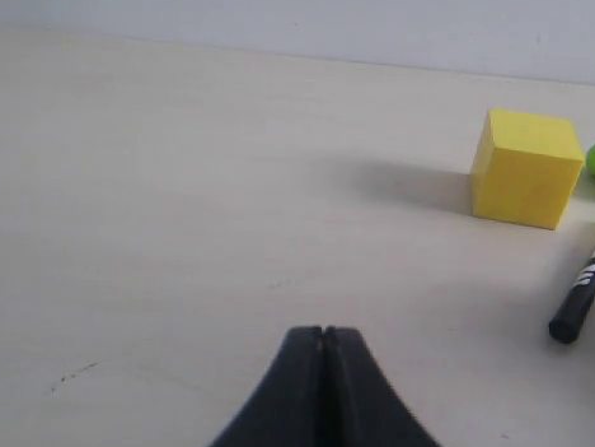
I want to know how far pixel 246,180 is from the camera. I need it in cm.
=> approx. 47.0 centimetres
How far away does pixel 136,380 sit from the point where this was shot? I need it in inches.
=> approx. 12.6 inches
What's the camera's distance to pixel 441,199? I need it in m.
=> approx. 0.461 metres
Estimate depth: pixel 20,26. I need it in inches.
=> approx. 27.2 inches
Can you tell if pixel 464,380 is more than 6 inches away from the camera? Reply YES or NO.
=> YES
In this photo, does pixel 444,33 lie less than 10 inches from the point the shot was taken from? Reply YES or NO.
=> NO
